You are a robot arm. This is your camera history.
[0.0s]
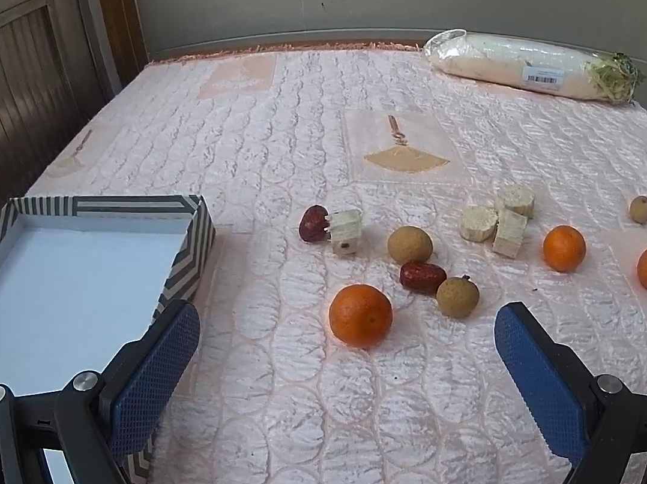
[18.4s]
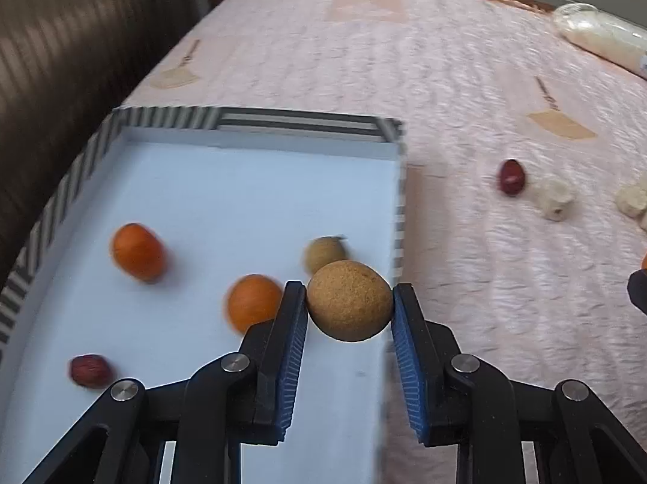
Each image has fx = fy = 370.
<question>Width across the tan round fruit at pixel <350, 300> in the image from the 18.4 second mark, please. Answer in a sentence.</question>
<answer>I'd estimate 2.6 cm.</answer>
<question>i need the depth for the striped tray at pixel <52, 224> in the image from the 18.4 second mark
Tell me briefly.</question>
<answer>Depth: 18.6 cm.</answer>
